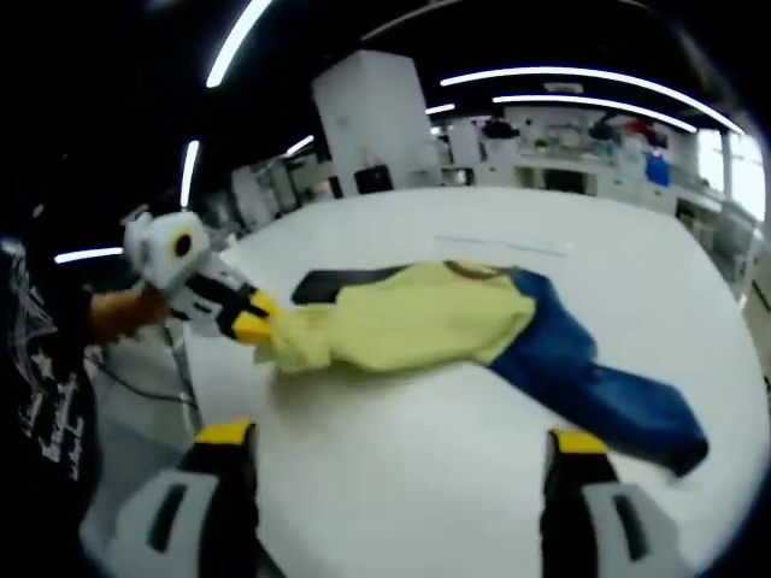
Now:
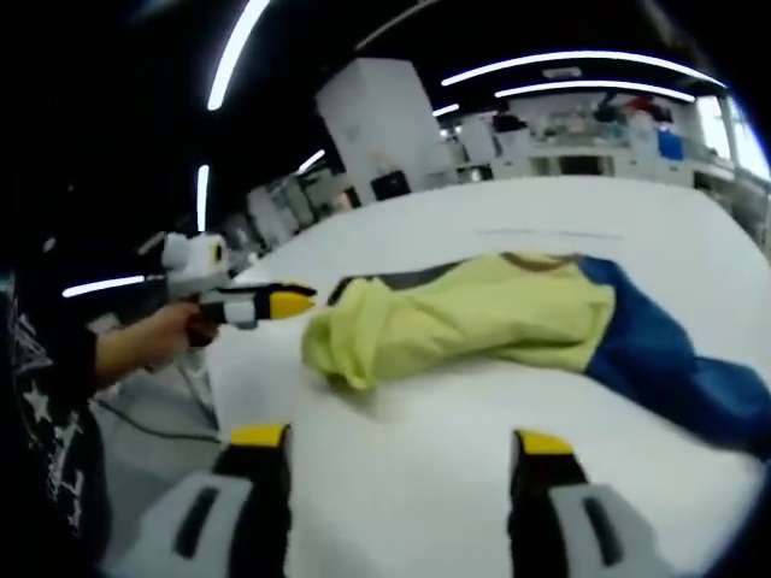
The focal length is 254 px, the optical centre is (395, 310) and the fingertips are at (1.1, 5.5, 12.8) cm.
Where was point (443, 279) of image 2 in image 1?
[392, 280]
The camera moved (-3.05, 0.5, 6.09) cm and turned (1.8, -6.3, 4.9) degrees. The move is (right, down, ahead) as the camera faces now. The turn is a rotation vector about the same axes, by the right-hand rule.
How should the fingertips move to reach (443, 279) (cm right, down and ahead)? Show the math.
Same point in image 1: (392, 280)
Lens distortion: too large to triangulate
Estimated depth ≈ 35.2 cm
Right of the camera = (x - centre x) · depth / focal length = (443 - 395) · 35.2 / 254 = 6.7 cm
Down from the camera = (y - centre y) · depth / focal length = (279 - 310) · 35.2 / 254 = -4.3 cm
Offset = (right, down, depth) - fingertips = (6.7, -4.3, 35.2) - (1.1, 5.5, 12.8) = (5.6, -9.8, 22.4) cm
Is that point where the fingertips would close? no
